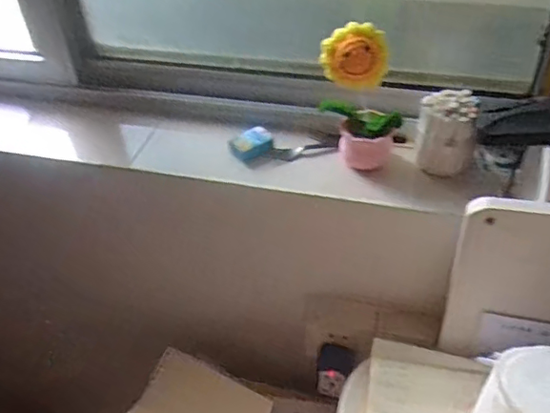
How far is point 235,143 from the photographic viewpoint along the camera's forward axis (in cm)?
63.9

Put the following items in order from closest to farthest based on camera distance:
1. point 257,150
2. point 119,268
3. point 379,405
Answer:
point 379,405
point 257,150
point 119,268

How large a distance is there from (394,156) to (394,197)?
0.177ft

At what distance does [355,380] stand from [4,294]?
391 mm

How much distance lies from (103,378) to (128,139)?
1.103 feet

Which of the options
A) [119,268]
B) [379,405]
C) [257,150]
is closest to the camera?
[379,405]

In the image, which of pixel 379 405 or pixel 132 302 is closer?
pixel 379 405

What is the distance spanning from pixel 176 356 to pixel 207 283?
108mm

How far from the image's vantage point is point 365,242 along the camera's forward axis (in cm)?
71.9

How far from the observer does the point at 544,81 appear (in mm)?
596

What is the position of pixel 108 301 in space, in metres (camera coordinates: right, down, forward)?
(-0.218, 0.125, 0.746)

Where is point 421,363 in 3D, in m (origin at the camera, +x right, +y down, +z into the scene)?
(0.157, 0.168, 0.606)

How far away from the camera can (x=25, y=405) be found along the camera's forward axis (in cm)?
71.9

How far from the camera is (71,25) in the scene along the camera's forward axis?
28.33 inches

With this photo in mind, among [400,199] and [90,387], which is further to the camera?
[90,387]

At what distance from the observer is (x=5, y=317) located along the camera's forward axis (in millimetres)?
630

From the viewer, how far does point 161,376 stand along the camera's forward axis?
0.771m

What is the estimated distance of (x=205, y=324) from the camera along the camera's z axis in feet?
2.578

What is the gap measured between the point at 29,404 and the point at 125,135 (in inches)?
14.99

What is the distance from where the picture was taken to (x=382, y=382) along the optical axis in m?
0.595

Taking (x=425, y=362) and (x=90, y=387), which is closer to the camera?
(x=425, y=362)

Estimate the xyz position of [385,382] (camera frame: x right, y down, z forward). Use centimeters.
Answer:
(11.6, 18.4, 59.5)

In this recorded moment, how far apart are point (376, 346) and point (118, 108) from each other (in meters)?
0.479
